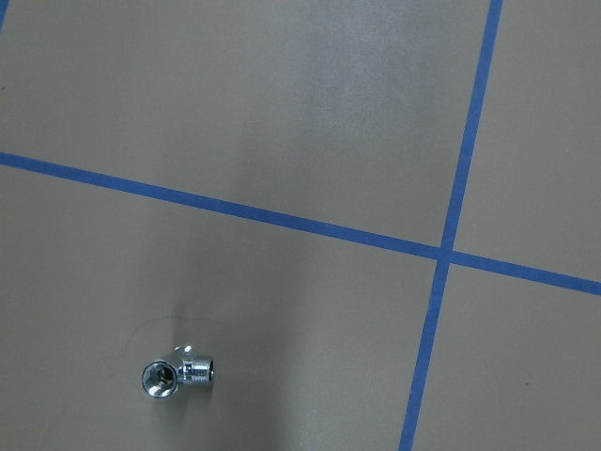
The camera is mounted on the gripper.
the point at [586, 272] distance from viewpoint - 13.6 inches.
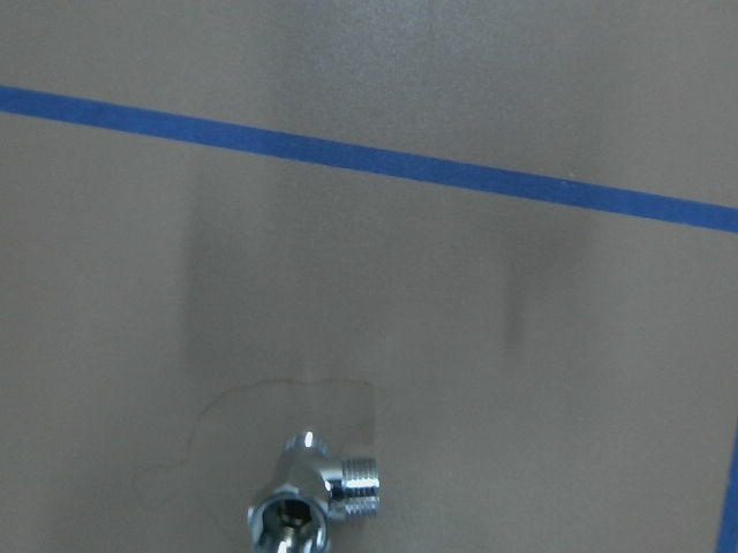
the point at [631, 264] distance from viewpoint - 8.8 inches.
